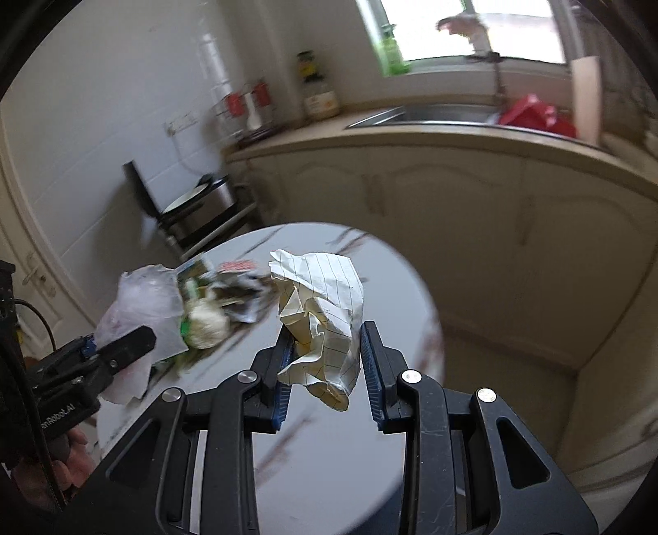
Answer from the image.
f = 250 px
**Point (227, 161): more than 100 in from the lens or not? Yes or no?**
No.

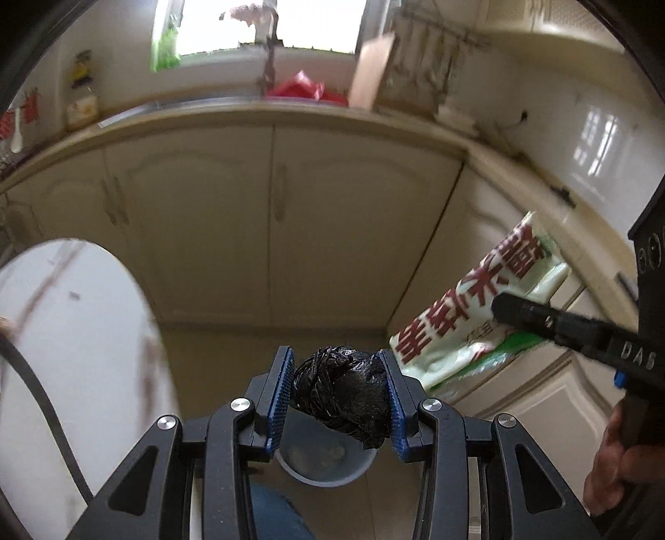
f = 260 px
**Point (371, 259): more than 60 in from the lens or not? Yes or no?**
No.

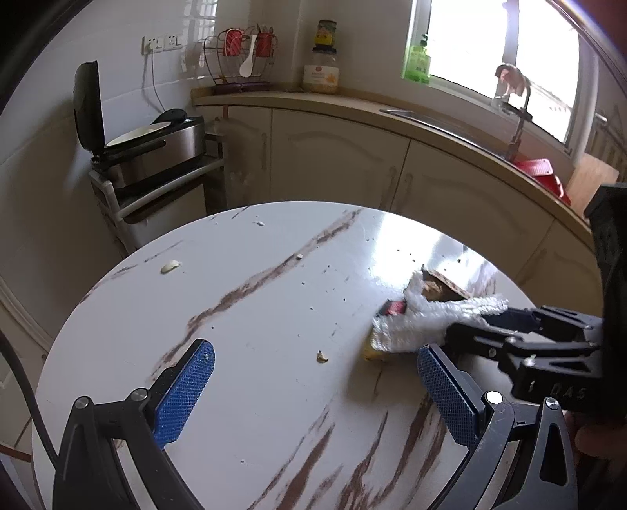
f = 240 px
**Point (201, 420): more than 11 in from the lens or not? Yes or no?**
No.

